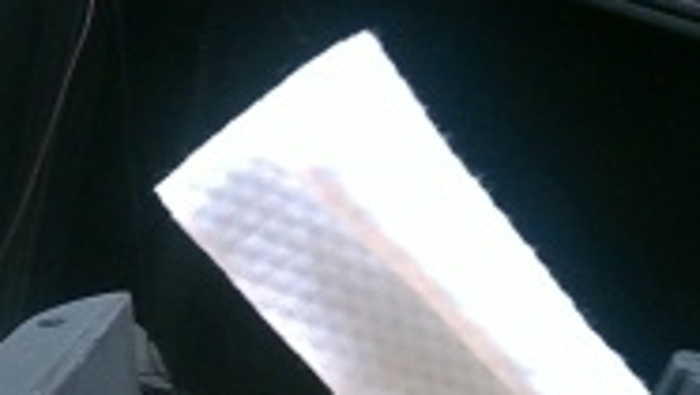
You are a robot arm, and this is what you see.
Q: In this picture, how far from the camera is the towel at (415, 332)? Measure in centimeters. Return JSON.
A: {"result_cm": 13}
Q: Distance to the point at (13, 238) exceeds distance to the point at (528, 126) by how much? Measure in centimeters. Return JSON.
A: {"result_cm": 34}
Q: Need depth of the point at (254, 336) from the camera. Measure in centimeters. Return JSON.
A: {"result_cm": 144}
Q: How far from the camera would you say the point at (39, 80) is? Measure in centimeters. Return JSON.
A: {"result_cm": 141}
